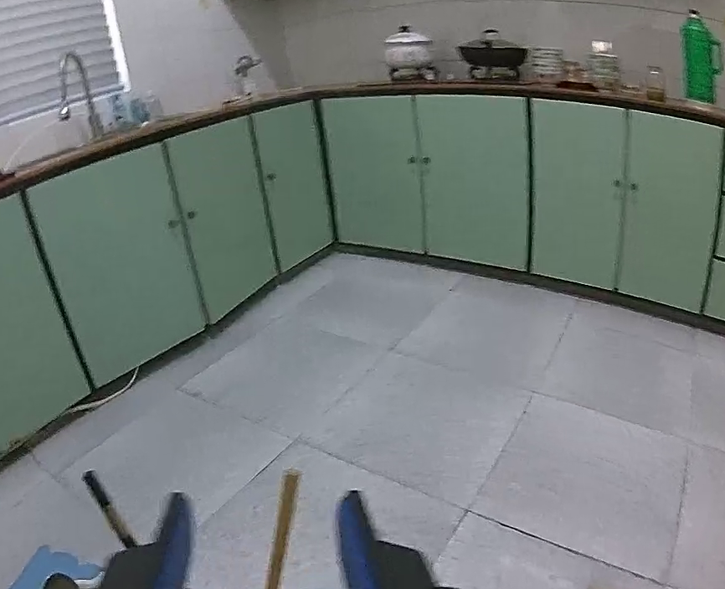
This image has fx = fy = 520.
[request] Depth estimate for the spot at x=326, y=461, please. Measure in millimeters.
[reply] 1228
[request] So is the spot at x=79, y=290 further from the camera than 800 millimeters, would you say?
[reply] yes
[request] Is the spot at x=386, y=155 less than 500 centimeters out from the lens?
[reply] yes
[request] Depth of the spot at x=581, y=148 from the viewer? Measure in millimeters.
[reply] 1698
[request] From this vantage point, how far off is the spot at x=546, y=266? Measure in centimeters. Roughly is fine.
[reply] 198
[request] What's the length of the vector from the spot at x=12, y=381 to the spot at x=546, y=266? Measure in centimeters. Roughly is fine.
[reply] 193
